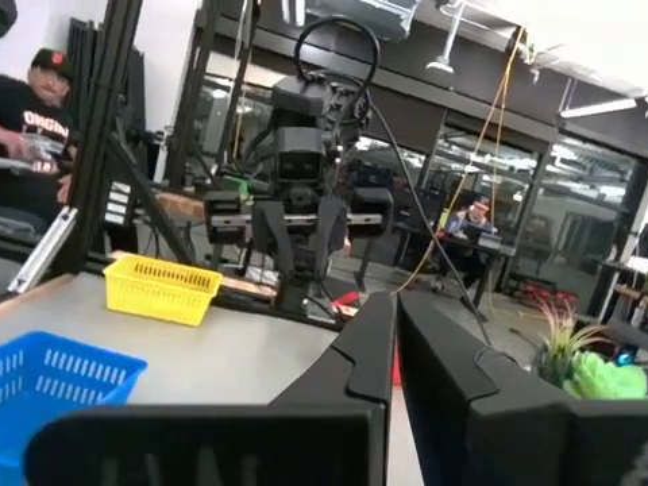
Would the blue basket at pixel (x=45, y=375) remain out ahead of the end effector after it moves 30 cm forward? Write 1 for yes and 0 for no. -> 0
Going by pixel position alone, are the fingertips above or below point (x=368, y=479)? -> Above.
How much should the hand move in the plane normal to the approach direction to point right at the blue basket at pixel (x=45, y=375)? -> Left 29.6 cm, down 19.6 cm.
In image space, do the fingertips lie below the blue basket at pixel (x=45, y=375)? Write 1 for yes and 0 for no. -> 0.
